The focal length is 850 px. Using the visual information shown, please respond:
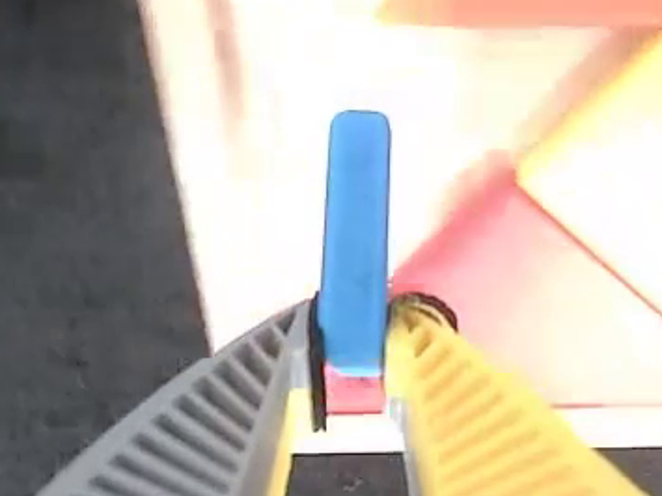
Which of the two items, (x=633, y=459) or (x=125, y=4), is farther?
(x=633, y=459)

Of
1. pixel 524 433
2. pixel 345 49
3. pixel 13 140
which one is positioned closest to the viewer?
pixel 524 433

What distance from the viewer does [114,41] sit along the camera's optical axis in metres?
0.150

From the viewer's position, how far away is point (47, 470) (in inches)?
7.93

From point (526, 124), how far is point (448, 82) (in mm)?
16

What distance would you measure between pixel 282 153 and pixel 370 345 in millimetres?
47

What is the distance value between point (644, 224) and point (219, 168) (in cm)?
7.8

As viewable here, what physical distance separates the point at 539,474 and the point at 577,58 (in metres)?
0.074

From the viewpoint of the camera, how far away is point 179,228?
0.168m

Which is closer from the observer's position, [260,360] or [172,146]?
[260,360]

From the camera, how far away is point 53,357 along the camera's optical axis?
0.611 ft

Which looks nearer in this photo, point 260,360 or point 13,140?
point 260,360

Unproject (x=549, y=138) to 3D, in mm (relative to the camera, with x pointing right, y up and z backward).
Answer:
(38, 19, -146)

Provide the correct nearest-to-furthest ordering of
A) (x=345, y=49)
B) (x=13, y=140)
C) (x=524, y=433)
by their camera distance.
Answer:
(x=524, y=433), (x=345, y=49), (x=13, y=140)

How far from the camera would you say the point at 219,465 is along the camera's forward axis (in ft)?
0.314

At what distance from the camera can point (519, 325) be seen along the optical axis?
0.538 feet

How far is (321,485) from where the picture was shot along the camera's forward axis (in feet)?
0.634

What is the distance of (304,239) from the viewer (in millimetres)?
161

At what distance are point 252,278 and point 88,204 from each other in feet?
0.115

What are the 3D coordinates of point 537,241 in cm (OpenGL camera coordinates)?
(3.8, 0.1, -15.4)

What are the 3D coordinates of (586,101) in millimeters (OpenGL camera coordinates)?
(44, 25, -143)

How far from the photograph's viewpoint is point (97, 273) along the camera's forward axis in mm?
175

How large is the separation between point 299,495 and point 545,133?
0.100 m
